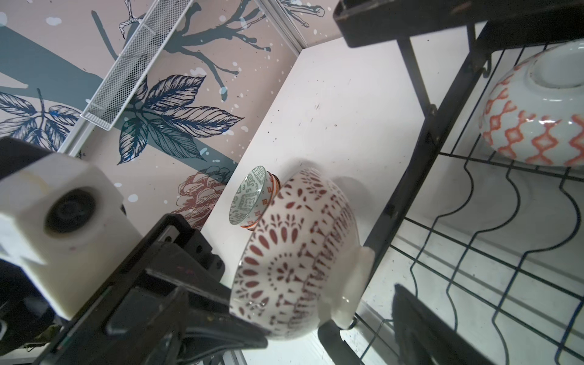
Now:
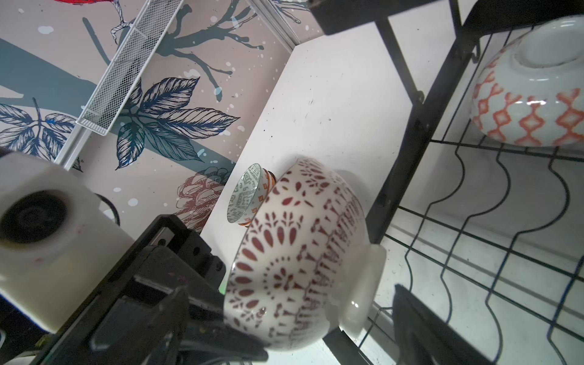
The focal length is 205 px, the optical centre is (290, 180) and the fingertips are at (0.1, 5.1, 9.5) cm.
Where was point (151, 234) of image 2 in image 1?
[158, 231]
